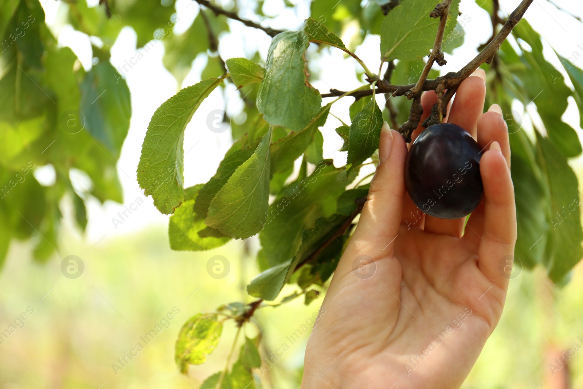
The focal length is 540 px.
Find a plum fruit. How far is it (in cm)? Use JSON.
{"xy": [444, 172], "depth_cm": 25.6}
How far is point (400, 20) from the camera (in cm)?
28.8
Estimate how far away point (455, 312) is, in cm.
30.1
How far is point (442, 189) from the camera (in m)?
0.258
